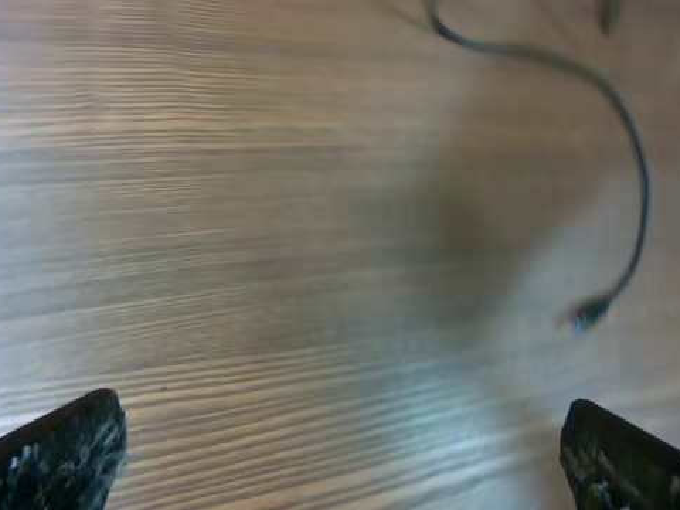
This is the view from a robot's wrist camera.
From where this photo was taken, how far away is the spot at (145, 309)? Tell me briefly. Somewhere near 26 cm.
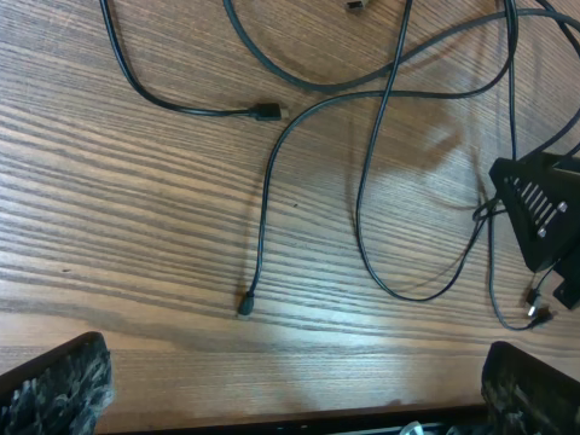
From where this photo was taken, how far away is the spot at (290, 54)? Tell me briefly. Somewhere near 24 cm.
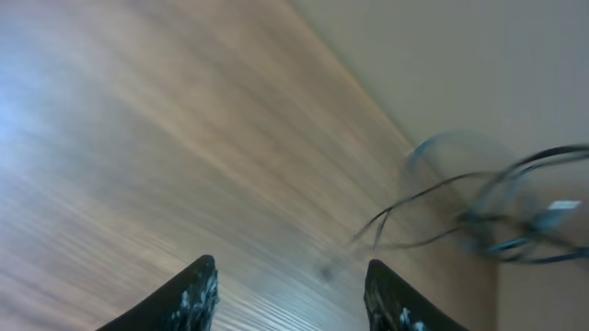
From where this photo was taken, how far away is the spot at (560, 62)? Tell me briefly. Somewhere near 51 cm.
